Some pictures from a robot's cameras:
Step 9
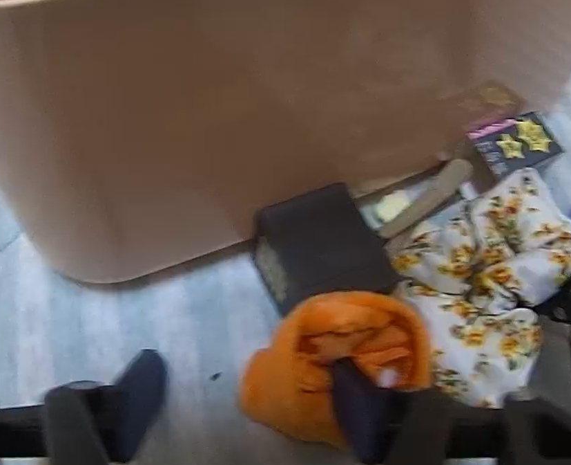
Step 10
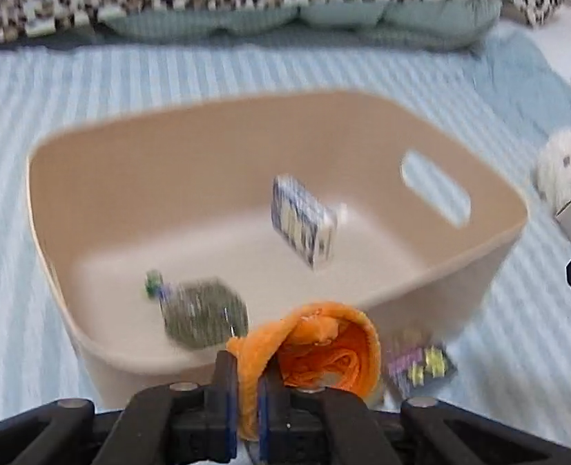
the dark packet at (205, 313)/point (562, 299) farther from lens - Point (562, 299).
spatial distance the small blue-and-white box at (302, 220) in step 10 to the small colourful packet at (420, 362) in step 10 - 0.141 metres.
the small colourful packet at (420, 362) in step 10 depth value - 0.310 metres.
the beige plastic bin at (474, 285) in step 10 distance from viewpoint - 0.301 metres.
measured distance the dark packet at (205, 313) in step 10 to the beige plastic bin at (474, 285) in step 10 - 0.169 metres.
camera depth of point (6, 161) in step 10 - 0.427 metres.
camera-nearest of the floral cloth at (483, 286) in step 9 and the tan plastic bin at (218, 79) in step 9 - The tan plastic bin.
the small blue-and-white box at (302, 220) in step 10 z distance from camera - 0.390 metres.
